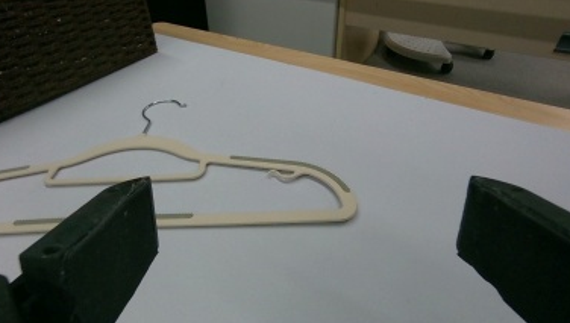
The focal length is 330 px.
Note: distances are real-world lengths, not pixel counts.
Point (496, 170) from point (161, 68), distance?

449 millimetres

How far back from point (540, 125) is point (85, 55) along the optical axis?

83 millimetres

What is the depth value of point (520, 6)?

1131 millimetres

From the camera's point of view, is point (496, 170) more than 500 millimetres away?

No

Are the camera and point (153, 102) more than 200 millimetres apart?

Yes

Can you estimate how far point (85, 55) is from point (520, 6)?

1322 millimetres

